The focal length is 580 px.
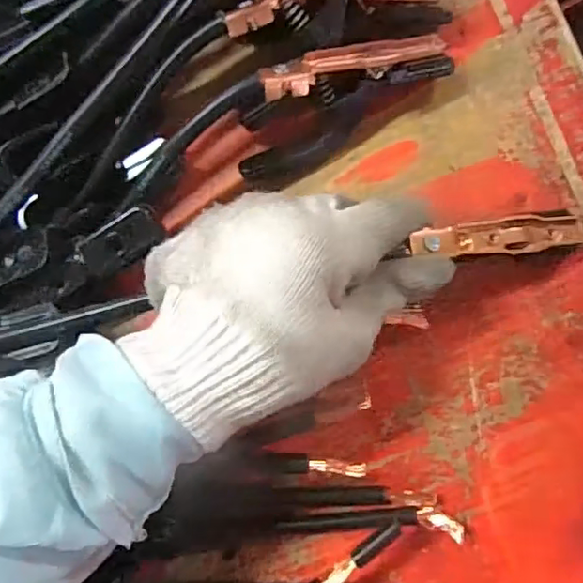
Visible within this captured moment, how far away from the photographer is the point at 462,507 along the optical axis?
0.299 meters

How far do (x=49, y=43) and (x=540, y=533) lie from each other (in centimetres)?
33.6

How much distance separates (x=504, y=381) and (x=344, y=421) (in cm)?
8.5

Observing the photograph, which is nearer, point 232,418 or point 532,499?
point 232,418

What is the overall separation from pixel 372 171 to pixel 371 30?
0.234ft

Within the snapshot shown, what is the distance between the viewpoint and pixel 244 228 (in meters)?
0.222

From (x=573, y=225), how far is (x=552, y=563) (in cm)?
16.9

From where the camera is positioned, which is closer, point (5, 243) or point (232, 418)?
point (232, 418)

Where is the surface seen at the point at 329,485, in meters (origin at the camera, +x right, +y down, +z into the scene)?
(0.021, 0.101, 0.311)

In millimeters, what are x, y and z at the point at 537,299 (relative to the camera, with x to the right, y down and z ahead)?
(127, 3, 296)

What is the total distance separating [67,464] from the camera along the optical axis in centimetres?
20.5

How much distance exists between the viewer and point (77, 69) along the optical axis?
28.1cm

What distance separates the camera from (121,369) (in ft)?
0.727

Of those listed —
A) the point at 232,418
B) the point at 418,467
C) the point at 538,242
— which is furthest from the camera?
the point at 418,467

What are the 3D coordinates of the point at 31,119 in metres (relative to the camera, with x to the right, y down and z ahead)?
(-0.124, -0.083, 0.283)

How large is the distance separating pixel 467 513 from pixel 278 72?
0.237 m

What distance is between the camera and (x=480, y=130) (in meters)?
0.303

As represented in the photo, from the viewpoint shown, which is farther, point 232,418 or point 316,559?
point 316,559

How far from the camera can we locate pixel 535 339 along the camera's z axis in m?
0.296

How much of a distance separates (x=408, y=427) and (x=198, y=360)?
0.134 metres

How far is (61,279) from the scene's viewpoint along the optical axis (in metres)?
0.294

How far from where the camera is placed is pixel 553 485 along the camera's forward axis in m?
0.294

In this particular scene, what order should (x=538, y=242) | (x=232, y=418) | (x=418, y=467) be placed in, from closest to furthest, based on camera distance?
(x=232, y=418) < (x=538, y=242) < (x=418, y=467)
